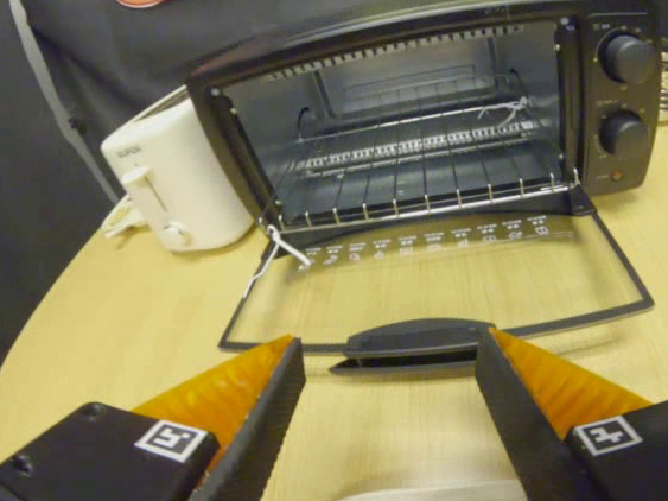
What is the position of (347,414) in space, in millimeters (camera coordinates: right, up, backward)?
(4, -111, -211)

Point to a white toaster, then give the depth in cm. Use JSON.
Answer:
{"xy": [170, 181], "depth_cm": 31.2}

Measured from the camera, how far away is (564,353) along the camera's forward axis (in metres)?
0.189

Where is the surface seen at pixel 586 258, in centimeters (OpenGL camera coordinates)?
(17.3, -1.2, -22.9)

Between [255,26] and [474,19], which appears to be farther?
[255,26]

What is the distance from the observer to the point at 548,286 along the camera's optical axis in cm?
22.7

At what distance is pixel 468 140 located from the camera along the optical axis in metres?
0.313

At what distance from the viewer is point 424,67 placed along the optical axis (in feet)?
1.176

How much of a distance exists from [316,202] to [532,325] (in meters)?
0.194

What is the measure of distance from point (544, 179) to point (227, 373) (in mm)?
245

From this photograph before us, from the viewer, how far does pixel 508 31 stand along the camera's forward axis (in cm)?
16.8

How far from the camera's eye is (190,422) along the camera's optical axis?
0.094m

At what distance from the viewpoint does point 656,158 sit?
10.48 inches

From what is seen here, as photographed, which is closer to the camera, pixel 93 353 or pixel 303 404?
pixel 303 404

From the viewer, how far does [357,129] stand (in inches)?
14.76

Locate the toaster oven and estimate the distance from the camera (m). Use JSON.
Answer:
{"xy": [441, 103], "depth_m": 0.364}

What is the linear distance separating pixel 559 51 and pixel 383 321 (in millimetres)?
229

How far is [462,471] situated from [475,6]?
285 millimetres

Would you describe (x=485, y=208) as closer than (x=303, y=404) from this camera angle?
No
